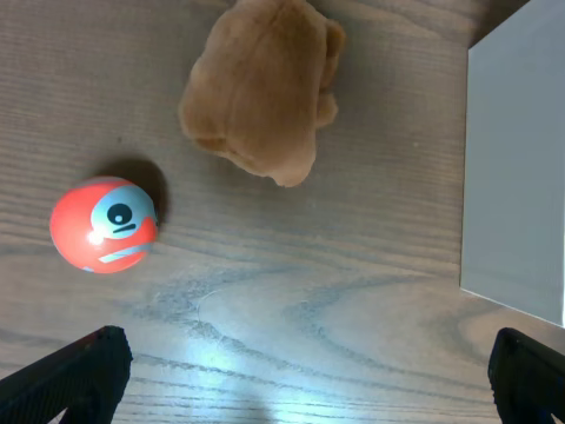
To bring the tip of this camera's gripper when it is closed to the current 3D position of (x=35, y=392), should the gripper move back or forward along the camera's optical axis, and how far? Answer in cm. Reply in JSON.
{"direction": "back", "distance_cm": 2.2}

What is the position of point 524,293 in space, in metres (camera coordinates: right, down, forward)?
(0.132, 0.045, 0.199)

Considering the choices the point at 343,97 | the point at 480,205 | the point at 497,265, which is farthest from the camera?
the point at 343,97

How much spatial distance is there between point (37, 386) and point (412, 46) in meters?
0.302

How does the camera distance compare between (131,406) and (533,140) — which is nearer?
(533,140)

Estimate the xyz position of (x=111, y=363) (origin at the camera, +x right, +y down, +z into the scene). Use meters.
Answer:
(-0.043, 0.038, 0.098)

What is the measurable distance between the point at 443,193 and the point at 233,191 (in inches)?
6.24

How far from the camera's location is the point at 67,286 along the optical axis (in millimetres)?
272

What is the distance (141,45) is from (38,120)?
0.288 ft

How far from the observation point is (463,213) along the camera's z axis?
28.7 cm

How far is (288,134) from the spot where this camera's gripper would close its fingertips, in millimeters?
144

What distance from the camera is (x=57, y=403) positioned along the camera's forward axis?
7.8 cm

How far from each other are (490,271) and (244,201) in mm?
172

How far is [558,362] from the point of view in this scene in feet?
0.225

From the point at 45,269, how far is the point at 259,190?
15.6cm

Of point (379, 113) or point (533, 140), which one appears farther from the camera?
point (379, 113)

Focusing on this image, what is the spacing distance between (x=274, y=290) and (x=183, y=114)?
0.136m

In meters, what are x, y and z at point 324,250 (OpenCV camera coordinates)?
(0.031, 0.028, 0.281)

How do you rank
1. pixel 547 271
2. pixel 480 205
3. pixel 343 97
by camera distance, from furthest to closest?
pixel 343 97, pixel 480 205, pixel 547 271

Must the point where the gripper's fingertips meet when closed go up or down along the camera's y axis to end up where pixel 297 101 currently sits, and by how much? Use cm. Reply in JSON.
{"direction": "up", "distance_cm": 9.5}

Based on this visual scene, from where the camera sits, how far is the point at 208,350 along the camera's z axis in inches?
10.90

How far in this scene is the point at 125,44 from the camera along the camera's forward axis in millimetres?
274

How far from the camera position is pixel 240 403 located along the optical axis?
278 millimetres

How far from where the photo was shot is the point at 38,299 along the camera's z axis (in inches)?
10.65

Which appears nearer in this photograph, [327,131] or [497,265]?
[497,265]

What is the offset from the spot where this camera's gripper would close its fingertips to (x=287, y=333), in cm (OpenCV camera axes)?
(-0.1, 5.5, 18.5)

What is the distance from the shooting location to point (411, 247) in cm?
28.5
